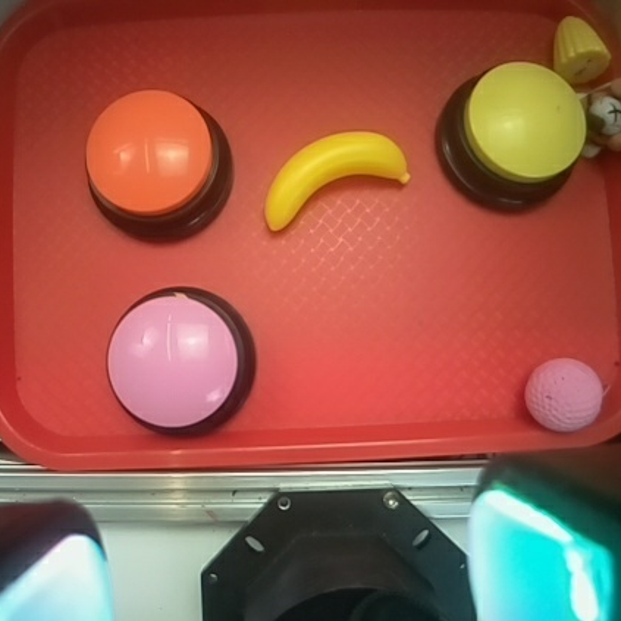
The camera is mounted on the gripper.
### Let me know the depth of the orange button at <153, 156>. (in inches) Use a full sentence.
Looking through the camera, the orange button at <153, 156> is about 10.1 in away.

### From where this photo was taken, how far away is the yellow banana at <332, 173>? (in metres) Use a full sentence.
From the viewpoint of this photo, the yellow banana at <332, 173> is 0.280 m away.

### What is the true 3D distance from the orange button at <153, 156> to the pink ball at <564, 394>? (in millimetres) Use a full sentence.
The direct distance between the orange button at <153, 156> and the pink ball at <564, 394> works out to 256 mm.

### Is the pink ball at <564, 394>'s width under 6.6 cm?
Yes.

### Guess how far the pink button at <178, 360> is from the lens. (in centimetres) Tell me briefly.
The pink button at <178, 360> sits 25.3 cm from the camera.

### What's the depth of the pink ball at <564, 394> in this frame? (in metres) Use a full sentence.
The z-distance from the camera to the pink ball at <564, 394> is 0.257 m.

